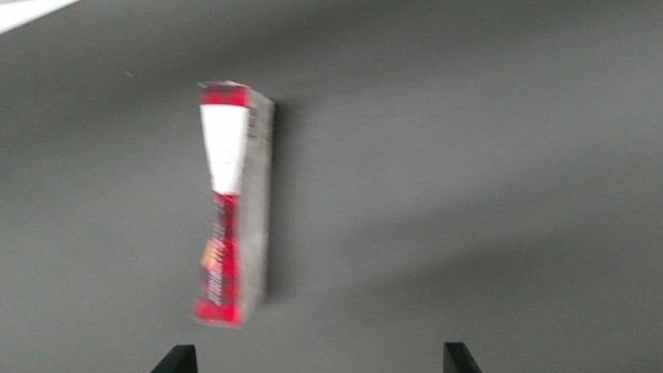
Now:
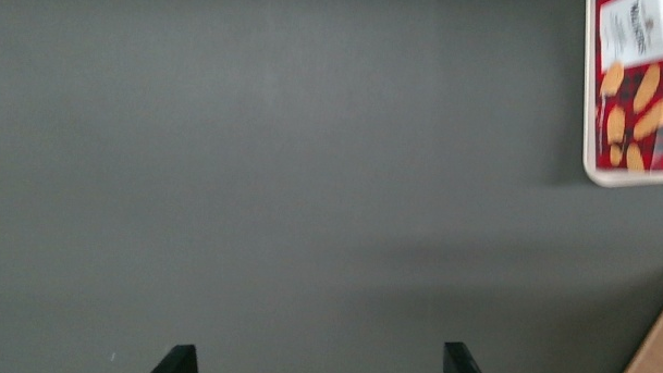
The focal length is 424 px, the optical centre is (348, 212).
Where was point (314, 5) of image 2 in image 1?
[421, 79]
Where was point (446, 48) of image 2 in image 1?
[592, 73]
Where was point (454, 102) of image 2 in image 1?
[621, 131]
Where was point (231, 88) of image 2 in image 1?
[354, 202]
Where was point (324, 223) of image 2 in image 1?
[509, 319]
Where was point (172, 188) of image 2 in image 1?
[320, 335]
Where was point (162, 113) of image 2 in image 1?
[285, 255]
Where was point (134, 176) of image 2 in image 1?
[273, 335]
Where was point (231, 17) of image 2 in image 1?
[331, 125]
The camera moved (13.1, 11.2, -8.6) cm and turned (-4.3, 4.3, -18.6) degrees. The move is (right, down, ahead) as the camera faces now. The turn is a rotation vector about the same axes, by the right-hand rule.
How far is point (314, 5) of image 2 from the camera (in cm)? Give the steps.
Match in image 1: (421, 79)
Lens distortion: small
Without the rotation = (421, 79) rotated by (4.3, -4.3, 18.6) degrees = (434, 72)
Shift in x = 434 − 314 = 120 px
Pixels from centre = 434 − 348 = 86 px
Depth = (focal length × move right − pixels from centre × move ahead) / shift = (424 × 13.1 − 86 × (-8.6)) / 120 = (5554.4 − (-739.6)) / 120 = 6294 / 120 = 52.5 cm
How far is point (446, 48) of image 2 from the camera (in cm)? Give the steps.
Match in image 1: (592, 73)
Lens distortion: small
Without the rotation = (592, 73) rotated by (4.3, -4.3, 18.6) degrees = (591, 123)
Shift in x = 591 − 446 = 145 px
Pixels from centre = 591 − 348 = 243 px
Depth = (focal length × move right − pixels from centre × move ahead) / shift = (424 × 13.1 − 243 × (-8.6)) / 145 = (5554.4 − (-2089.8)) / 145 = 7644.2 / 145 = 52.7 cm
